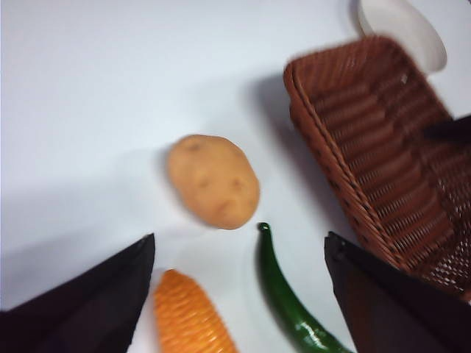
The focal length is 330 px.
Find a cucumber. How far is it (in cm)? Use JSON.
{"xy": [287, 301], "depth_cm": 28.6}
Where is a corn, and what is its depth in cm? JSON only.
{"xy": [191, 315], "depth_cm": 22.5}
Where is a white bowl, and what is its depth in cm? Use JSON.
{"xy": [405, 29], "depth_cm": 62.2}
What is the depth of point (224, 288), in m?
0.293
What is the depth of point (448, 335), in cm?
6.7
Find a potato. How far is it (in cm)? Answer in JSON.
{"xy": [213, 180], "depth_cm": 26.1}
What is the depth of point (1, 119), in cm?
27.8
